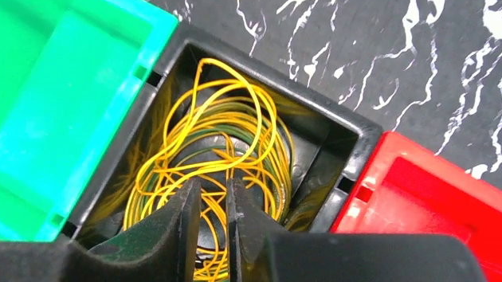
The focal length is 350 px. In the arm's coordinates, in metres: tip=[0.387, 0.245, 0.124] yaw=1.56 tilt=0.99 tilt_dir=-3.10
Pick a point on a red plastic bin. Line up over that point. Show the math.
Red plastic bin: pixel (403, 209)
Where the gripper would land: (226, 185)
Gap right in the picture ≈ 0.124 m
Gap up in the picture ≈ -0.018 m
Picture right, in the arm's axes = (cos(yaw), sin(yaw)) = (cos(1.56), sin(1.56)) = (0.011, 1.000)
Picture up, in the arm's axes = (-sin(yaw), cos(yaw)) = (-1.000, 0.011)
Move = gap right · picture right + gap up · picture up = 0.124 · (0.011, 1.000) + (-0.018) · (-1.000, 0.011) = (0.019, 0.124) m
Goal = tip + move = (0.387, 0.245) + (0.019, 0.124) = (0.406, 0.369) m
Distance to move = √(0.019² + 0.124²) = 0.125 m
Lined up already (within 0.02 m)? 0.125 ≥ 0.02, so no
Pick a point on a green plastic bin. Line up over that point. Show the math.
Green plastic bin: pixel (23, 77)
Where the gripper would land: (226, 185)
Gap right in the picture ≈ -0.152 m
Gap up in the picture ≈ 0.080 m
Picture right, in the arm's axes = (cos(yaw), sin(yaw)) = (cos(1.56), sin(1.56)) = (0.011, 1.000)
Picture up, in the arm's axes = (-sin(yaw), cos(yaw)) = (-1.000, 0.011)
Move = gap right · picture right + gap up · picture up = -0.152 · (0.011, 1.000) + 0.080 · (-1.000, 0.011) = (-0.082, -0.151) m
Goal = tip + move = (0.387, 0.245) + (-0.082, -0.151) = (0.305, 0.094) m
Distance to move = √((-0.082)² + (-0.151)²) = 0.172 m
Lined up already (within 0.02 m)? 0.172 ≥ 0.02, so no
